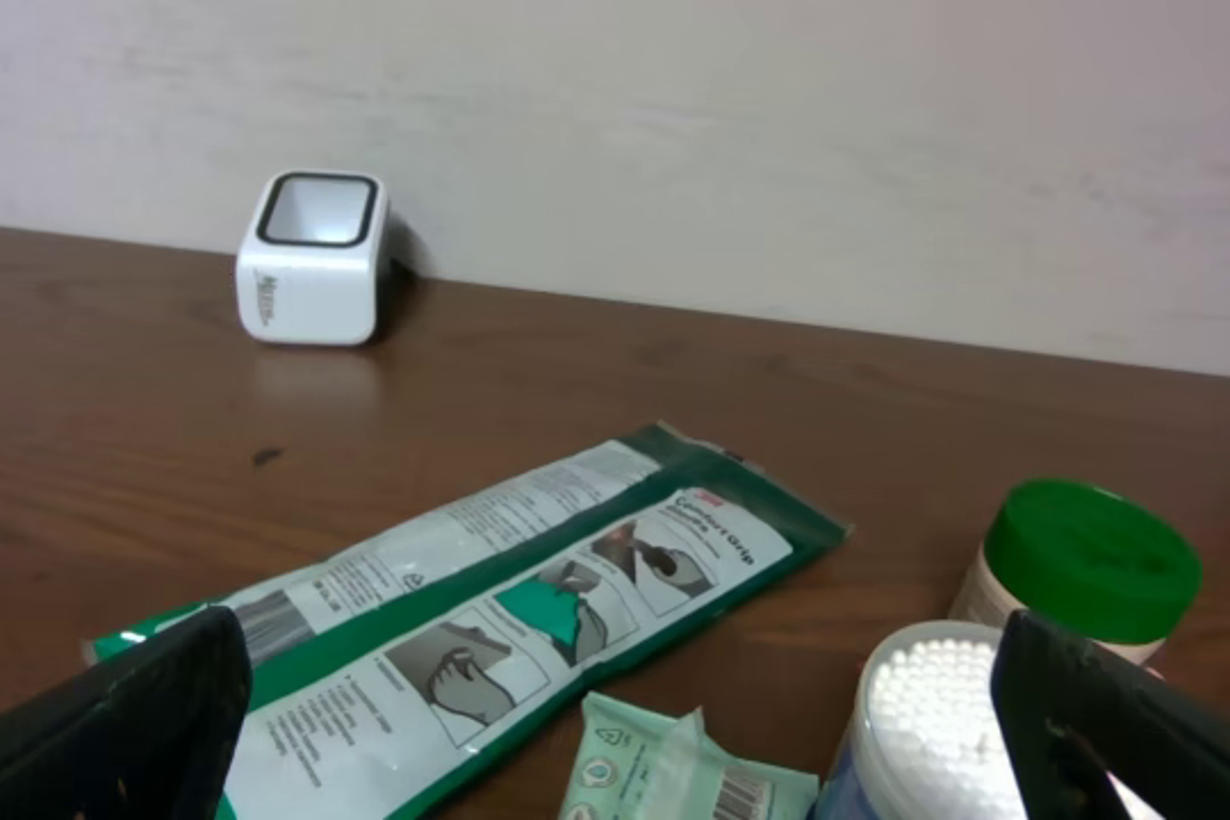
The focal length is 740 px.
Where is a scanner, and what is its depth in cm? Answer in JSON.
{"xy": [315, 256], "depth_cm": 47.4}
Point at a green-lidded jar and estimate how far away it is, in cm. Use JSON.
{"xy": [1092, 563], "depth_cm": 25.6}
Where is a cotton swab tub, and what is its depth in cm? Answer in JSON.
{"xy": [957, 695], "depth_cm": 20.6}
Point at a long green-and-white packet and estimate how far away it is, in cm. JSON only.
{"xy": [506, 604], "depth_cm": 29.3}
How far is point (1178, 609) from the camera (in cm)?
24.8
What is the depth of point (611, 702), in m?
0.273
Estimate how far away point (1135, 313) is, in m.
0.587
